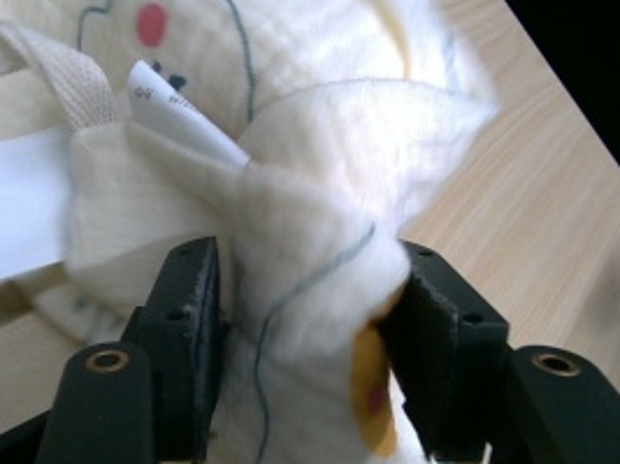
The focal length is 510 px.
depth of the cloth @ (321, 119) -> 9.3 cm
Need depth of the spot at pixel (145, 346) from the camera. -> 6.8 cm
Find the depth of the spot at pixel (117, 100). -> 11.3 cm
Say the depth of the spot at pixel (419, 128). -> 10.2 cm
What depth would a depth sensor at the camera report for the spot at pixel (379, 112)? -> 9.7 cm
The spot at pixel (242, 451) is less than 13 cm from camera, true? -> yes
